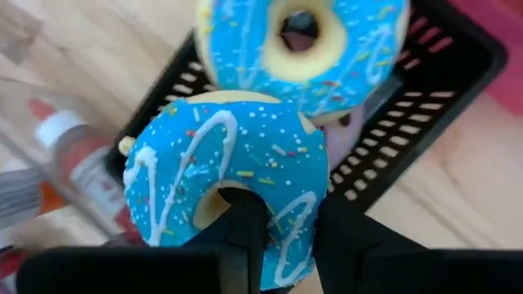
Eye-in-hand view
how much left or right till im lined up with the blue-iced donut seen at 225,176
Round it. left 2 centimetres
